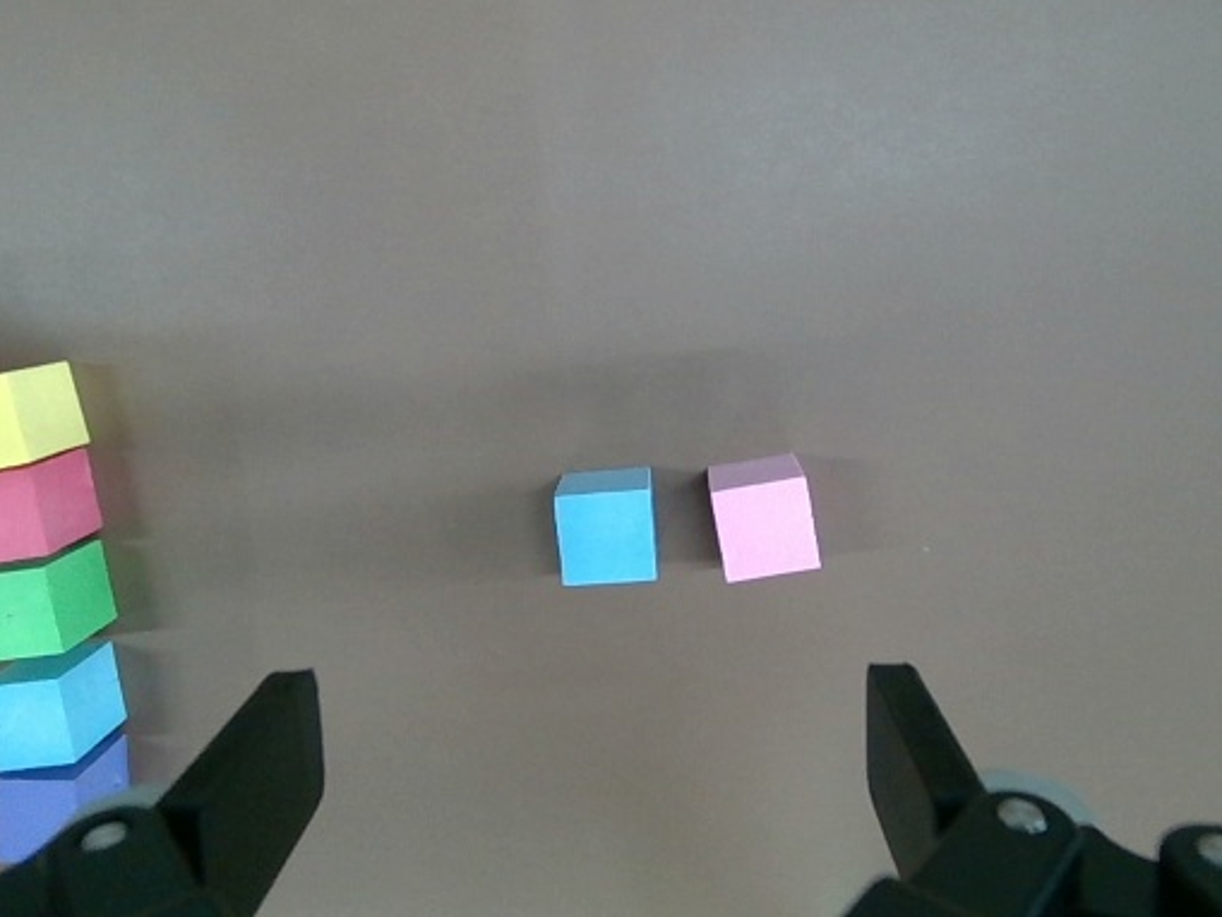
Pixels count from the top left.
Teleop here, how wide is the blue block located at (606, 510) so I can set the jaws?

0.061 metres

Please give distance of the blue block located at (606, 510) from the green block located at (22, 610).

0.391 metres

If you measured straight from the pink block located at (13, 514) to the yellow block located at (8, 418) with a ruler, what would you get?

0.063 metres

